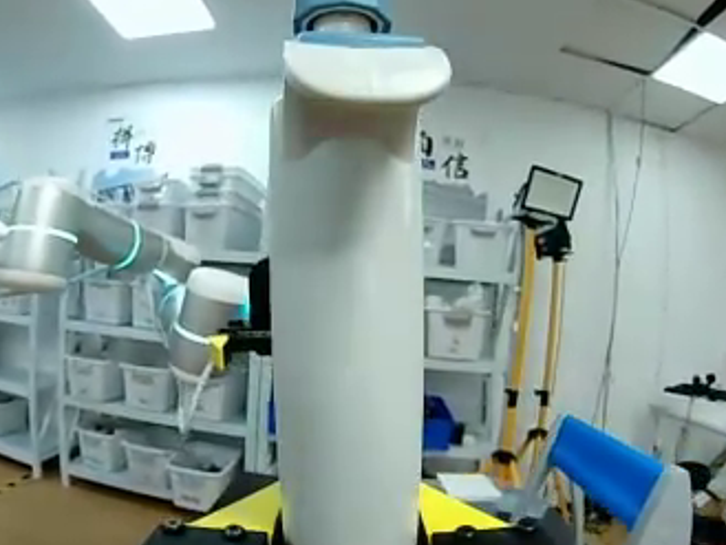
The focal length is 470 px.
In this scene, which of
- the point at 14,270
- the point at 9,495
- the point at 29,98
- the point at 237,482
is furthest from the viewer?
the point at 29,98

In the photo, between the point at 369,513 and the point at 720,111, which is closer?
the point at 369,513

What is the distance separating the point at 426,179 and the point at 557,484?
188.4cm

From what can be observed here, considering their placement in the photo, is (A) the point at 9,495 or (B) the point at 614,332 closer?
(A) the point at 9,495

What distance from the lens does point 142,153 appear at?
2788 mm

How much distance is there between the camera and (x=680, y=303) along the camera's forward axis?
263.7 cm

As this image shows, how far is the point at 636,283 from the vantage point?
265.4 centimetres

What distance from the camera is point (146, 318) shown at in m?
2.221

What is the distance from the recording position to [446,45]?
92.40 inches

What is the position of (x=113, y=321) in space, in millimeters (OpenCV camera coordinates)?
(-1320, 234, 2211)

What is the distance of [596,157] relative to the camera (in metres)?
2.731

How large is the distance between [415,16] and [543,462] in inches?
86.15

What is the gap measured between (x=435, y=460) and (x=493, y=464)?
0.563 m

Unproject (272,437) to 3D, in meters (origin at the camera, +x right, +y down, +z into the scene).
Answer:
(-0.428, 0.775, 2.071)

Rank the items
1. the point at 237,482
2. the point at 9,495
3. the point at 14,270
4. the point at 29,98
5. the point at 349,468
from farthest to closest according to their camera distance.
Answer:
the point at 29,98 > the point at 9,495 > the point at 237,482 > the point at 14,270 > the point at 349,468

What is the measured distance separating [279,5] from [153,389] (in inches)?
80.54

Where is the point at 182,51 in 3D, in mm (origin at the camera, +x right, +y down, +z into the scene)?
(-1099, -1389, 2503)

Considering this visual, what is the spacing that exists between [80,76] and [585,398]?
402.9 centimetres

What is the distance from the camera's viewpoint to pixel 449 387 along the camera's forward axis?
2594mm

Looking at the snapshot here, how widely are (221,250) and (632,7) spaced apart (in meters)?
2.314

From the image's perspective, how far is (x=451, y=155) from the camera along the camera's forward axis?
107.96 inches

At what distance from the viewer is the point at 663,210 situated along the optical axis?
2705 mm

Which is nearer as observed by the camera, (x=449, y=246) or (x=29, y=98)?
(x=449, y=246)
